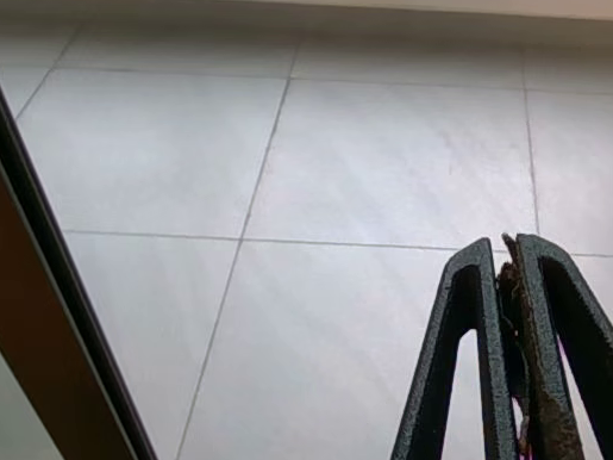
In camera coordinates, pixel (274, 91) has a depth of 190.5 centimeters.
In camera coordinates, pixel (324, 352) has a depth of 133.1 centimeters.
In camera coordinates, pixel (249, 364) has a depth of 133.2 centimeters.
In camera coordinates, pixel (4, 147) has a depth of 60.4 centimeters.
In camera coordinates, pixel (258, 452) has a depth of 120.5 centimeters.
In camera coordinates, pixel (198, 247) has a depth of 154.5 centimeters.
